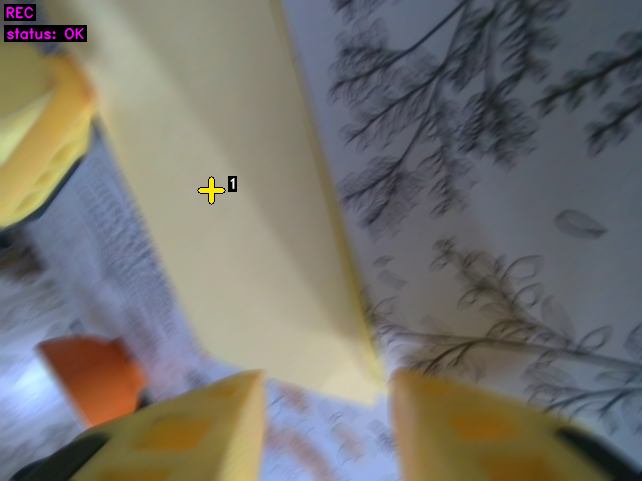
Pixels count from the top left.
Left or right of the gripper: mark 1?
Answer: left
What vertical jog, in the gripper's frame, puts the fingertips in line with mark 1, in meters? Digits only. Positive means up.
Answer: +0.036
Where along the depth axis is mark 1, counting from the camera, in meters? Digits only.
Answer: 0.116
